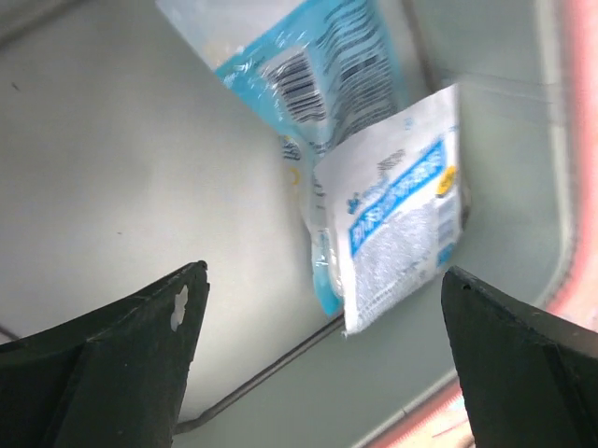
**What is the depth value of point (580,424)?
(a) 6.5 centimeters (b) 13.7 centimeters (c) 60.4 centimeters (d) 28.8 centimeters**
a

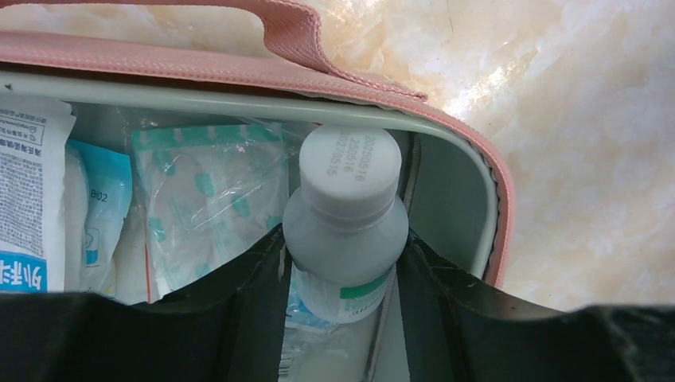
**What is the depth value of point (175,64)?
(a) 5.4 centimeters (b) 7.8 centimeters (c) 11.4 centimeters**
b

